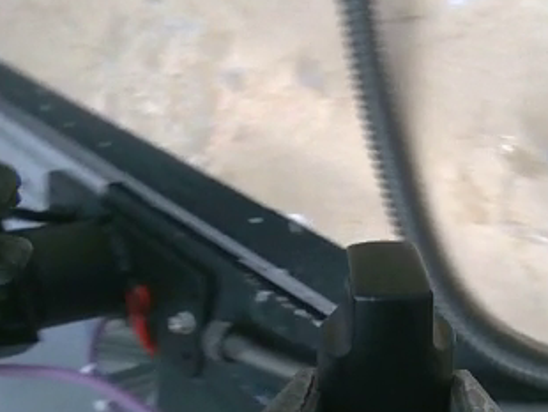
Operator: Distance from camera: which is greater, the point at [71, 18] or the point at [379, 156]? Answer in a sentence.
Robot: The point at [71, 18] lies farther out.
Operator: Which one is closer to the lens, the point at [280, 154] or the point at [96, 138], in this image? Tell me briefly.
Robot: Should be the point at [280, 154].
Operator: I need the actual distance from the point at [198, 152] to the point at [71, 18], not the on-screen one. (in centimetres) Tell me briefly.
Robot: Close to 16.1 centimeters.
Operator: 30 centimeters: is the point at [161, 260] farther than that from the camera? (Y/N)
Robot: Y.
